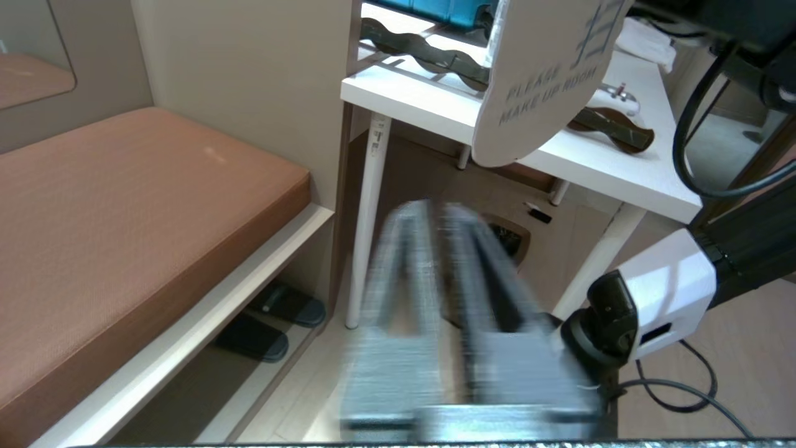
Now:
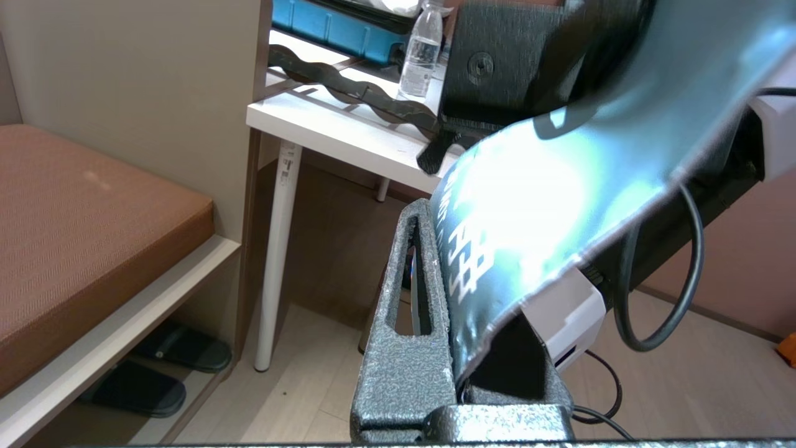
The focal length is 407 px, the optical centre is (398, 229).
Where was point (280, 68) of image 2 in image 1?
[369, 41]
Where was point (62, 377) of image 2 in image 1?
[199, 321]
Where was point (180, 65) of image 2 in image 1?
[280, 45]
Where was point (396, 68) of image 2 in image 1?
[482, 32]
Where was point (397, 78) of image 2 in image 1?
[484, 43]
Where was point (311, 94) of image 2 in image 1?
[399, 65]
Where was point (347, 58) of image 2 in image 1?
[432, 25]
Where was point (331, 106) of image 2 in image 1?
[419, 76]
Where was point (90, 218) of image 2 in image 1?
[211, 188]
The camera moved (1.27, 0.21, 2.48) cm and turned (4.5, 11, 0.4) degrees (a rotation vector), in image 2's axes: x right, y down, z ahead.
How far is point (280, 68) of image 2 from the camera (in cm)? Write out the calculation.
Same point in image 1: (369, 41)
Lens distortion: small
Without the rotation = (369, 41) rotated by (-4.5, -11, -0.4) degrees = (289, 74)
Disparity in x = 289 − 280 = 9 px, too small to triangulate
Estimated depth ≈ 76.2 cm
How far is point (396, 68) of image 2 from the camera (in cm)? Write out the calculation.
Same point in image 1: (482, 32)
Lens distortion: small
Without the rotation = (482, 32) rotated by (-4.5, -11, -0.4) degrees = (400, 73)
Disparity in y = 73 − 68 = 5 px, too small to triangulate
Estimated depth ≈ 99.4 cm
